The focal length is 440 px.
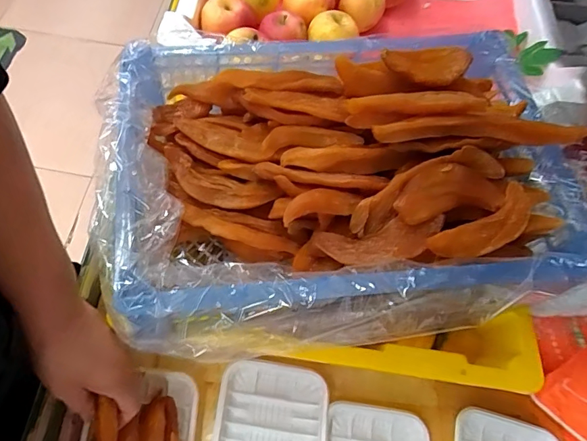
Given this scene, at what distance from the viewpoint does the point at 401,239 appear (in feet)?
1.226

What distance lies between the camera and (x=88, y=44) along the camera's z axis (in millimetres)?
1659

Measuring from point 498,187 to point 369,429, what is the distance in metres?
0.269

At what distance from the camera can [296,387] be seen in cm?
47.5

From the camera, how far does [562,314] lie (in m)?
0.513

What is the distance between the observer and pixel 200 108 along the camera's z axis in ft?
1.499

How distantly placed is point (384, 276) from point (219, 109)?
249 mm

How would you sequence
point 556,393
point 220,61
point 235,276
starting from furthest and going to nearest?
point 556,393 > point 220,61 > point 235,276

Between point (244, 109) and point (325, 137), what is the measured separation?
9.4 cm

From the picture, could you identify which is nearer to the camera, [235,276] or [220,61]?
[235,276]

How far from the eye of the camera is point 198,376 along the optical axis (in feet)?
1.570

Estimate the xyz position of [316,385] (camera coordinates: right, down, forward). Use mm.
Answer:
(22, 170, 473)

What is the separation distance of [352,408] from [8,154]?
0.393 meters

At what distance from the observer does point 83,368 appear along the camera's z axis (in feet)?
1.123

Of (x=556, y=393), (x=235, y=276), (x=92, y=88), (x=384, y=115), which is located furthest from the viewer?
(x=92, y=88)

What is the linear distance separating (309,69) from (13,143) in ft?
0.958

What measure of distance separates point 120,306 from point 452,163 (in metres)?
0.287

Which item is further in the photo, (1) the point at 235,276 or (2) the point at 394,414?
(2) the point at 394,414

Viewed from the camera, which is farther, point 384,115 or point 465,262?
point 384,115

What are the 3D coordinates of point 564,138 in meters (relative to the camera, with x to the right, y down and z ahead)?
(0.213, -0.066, 0.376)

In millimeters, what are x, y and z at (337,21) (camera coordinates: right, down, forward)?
(58, -270, 596)

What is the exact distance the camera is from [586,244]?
358mm

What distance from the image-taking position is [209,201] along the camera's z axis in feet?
1.373
